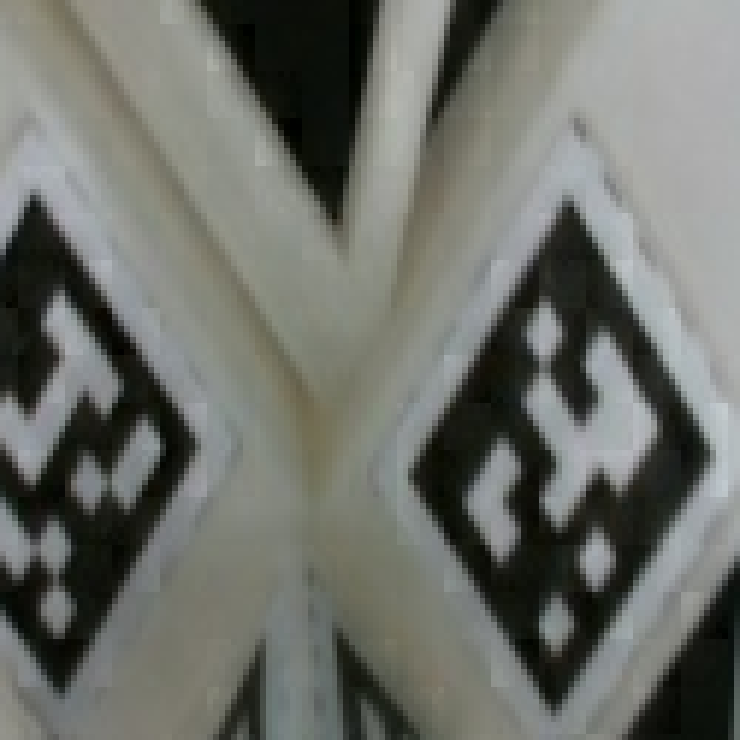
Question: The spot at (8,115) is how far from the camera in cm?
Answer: 7.8 centimeters.

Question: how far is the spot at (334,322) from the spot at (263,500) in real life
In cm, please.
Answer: 1.2 centimeters.

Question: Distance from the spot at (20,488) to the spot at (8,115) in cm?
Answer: 1.9 centimeters.

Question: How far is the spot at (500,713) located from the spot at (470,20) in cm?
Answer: 10.5 centimeters.

